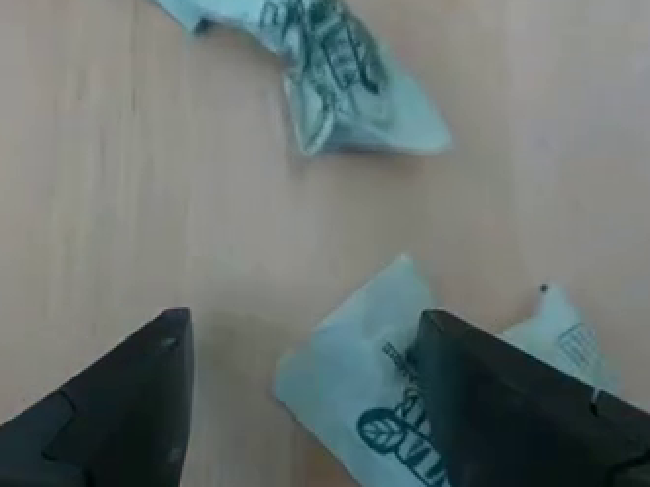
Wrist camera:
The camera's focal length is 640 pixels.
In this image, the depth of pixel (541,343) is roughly 12 centimeters.
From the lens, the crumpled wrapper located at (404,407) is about 11 centimeters away.
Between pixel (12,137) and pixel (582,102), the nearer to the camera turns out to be pixel (12,137).
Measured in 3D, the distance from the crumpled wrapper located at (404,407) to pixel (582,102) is 7 centimeters.
